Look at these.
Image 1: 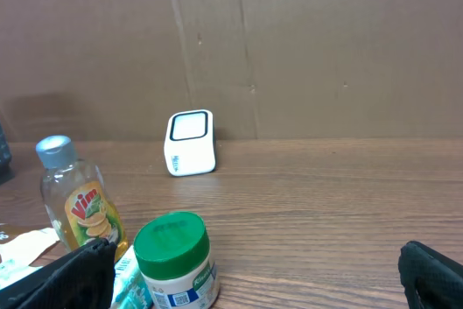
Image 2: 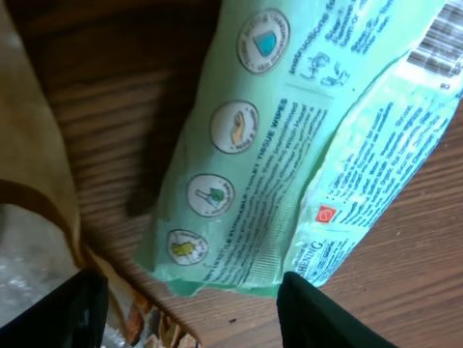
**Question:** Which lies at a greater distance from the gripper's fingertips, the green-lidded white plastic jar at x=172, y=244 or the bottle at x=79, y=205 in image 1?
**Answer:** the bottle

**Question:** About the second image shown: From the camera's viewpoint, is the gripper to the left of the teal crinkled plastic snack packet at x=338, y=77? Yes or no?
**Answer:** yes

